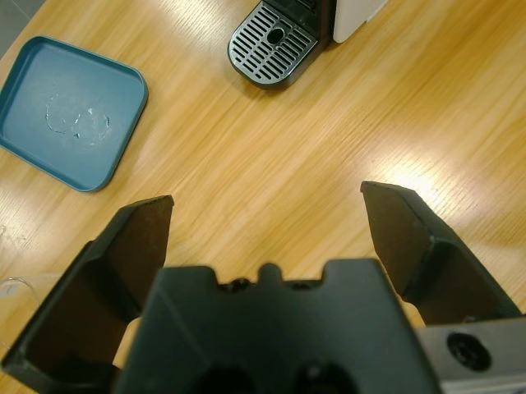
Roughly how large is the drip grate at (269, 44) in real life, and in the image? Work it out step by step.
Real size ≈ 7.4 cm
Edge pixels: (245, 74), (290, 20)
Apparent size = sqrt((290 - 245)^2 + (74 - 20)^2) = 70 px
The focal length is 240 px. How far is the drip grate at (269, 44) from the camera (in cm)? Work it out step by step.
Depth = focal length * real size / apparent size = 240 * 7.4 / 70 = 25.4 cm
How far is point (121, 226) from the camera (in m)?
0.08
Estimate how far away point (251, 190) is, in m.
0.28
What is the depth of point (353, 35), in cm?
27.2
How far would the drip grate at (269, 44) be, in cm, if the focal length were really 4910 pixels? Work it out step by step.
Depth = focal length * real size / apparent size = 4910 * 7.4 / 70 = 519.1 cm
